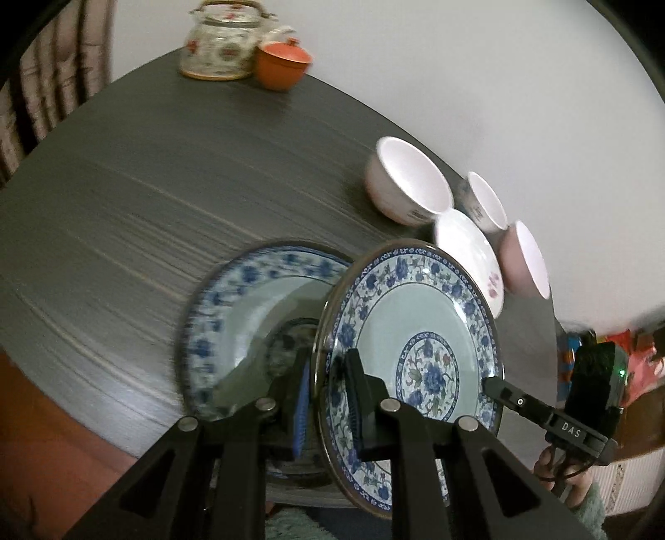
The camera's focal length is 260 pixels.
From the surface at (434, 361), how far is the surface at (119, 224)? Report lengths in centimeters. Straight line: 28.2 cm.
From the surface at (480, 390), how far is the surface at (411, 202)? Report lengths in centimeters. Straight line: 19.8 cm.
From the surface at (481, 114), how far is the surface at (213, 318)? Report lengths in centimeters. Straight line: 54.1 cm.
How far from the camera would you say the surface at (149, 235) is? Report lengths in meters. I'd estimate 0.174 m.
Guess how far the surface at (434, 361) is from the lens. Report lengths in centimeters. Its depth is about 17.2 cm.
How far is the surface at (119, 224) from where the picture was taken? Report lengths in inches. Somewhere near 6.4 in.
